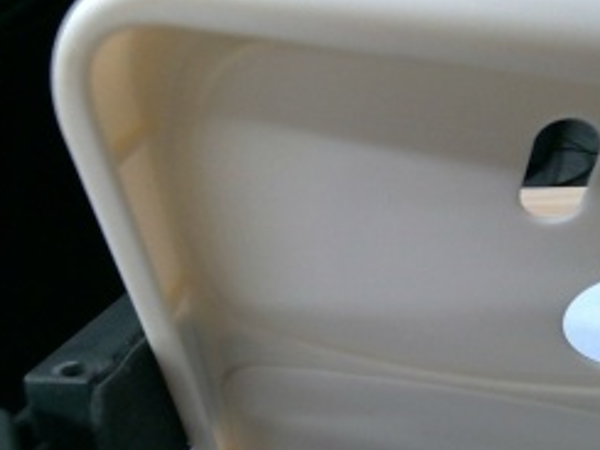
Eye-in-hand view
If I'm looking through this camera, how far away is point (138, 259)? The depth is 2.7 inches.
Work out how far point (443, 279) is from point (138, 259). Roughly 1.5 inches.
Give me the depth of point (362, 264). It's roughly 2.7 inches from the lens.
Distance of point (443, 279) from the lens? The depth is 2.6 inches.
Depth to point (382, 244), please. It's 2.6 inches away.
